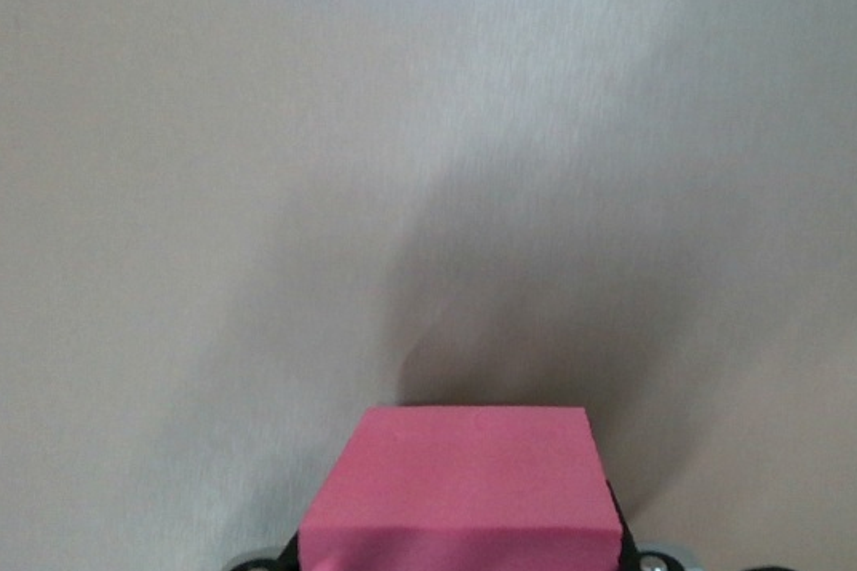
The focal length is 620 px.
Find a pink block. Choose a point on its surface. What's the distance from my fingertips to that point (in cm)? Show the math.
Where the fingertips would meet: at (469, 502), depth ≈ 16.4 cm
Pink block: at (459, 531), depth ≈ 11.1 cm
Forward = object depth − fingertip depth = 11.1 − 16.4 = -5.3 cm
Right of the fingertips ≈ 0.2 cm
Down from the fingertips ≈ -1.4 cm
Distance = √(forward² + right² + down²) = √((-5.3)² + 0.2² + (-1.4)²) = 5.5 cm
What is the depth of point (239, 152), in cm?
16.9
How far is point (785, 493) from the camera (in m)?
0.185
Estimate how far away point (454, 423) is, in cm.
15.7
